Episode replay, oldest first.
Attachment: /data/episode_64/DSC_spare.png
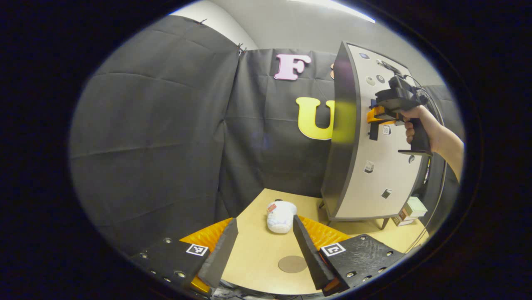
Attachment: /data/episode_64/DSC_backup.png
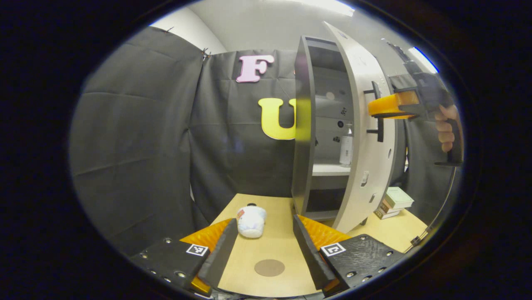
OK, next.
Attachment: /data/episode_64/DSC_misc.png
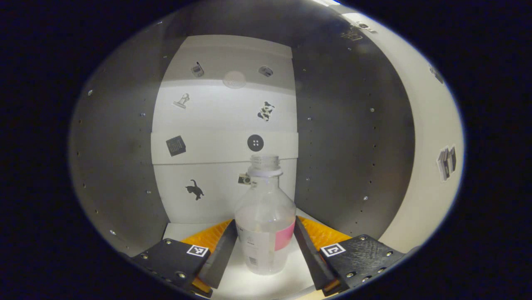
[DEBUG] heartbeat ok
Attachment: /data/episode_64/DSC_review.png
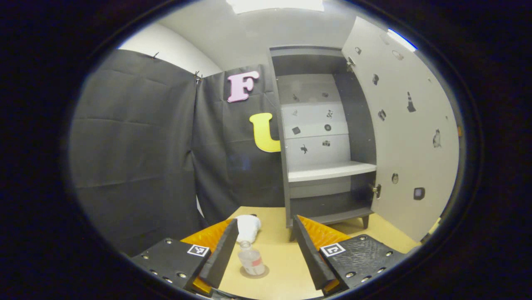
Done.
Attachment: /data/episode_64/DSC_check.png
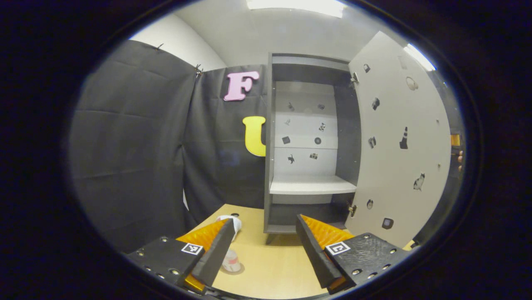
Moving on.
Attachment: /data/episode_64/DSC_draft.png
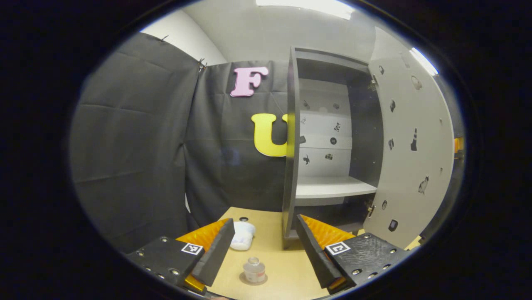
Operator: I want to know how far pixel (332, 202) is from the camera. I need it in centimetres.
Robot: 63
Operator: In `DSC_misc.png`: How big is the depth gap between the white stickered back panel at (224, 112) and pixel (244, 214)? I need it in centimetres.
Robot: 17
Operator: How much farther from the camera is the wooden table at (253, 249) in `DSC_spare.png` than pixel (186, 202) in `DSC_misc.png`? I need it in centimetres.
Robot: 11
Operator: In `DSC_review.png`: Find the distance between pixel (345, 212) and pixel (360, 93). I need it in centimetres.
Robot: 56
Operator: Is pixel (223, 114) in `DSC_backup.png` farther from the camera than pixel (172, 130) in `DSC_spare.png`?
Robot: Yes.
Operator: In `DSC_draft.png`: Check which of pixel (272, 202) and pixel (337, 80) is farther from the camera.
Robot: pixel (272, 202)
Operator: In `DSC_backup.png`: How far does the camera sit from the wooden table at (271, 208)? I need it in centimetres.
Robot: 72
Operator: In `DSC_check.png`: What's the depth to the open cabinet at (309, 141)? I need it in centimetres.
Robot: 73
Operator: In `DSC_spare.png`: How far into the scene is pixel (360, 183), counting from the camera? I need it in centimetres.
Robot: 36
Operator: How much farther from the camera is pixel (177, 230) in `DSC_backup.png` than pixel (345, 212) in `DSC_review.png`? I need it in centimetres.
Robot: 22
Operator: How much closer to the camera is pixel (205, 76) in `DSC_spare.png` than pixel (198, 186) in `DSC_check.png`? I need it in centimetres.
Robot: 23
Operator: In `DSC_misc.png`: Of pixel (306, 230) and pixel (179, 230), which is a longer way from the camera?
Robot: pixel (179, 230)
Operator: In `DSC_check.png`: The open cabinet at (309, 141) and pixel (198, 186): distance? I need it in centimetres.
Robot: 89
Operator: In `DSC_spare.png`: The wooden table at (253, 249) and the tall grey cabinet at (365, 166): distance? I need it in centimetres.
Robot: 52
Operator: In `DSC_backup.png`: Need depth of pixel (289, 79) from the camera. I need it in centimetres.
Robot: 86
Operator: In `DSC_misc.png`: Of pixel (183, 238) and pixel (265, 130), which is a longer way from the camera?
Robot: pixel (265, 130)
